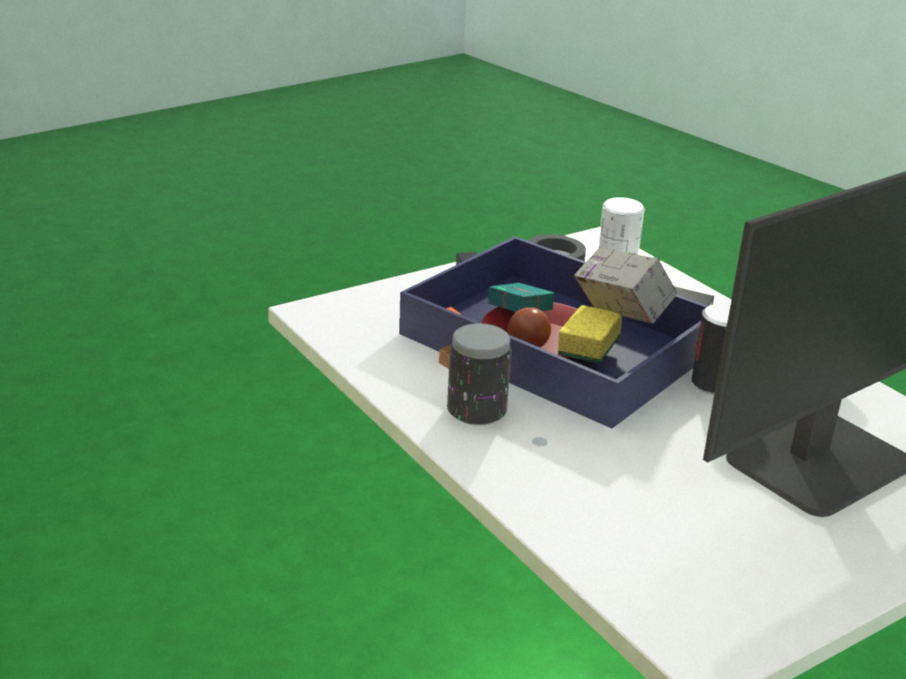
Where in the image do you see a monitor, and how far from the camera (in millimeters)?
(814, 347), 1444 millimeters

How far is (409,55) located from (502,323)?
175.64 inches

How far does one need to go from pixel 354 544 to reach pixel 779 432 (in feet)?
4.17

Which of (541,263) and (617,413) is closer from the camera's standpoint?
(617,413)

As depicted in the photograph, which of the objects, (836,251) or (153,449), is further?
(153,449)

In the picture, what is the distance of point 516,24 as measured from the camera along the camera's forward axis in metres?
5.95

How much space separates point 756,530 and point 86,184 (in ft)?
11.78

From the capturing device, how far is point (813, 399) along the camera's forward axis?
1498 mm

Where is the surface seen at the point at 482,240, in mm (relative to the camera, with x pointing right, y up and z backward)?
(106, 355, -4166)

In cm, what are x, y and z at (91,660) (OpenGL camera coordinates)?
(-71.2, -63.4, -230.4)

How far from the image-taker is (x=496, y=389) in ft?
5.28

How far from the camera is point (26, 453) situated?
2904 millimetres

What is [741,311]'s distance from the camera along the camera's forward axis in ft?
4.30

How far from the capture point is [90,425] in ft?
9.93

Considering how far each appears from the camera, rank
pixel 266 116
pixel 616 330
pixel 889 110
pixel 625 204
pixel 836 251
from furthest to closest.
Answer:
pixel 266 116 > pixel 889 110 > pixel 625 204 > pixel 616 330 > pixel 836 251

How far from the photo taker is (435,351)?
5.952ft

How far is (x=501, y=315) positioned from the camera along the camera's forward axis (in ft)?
6.20

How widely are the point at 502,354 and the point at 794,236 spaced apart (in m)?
0.44

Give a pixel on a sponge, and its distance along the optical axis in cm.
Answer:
[589,334], 174.2 cm
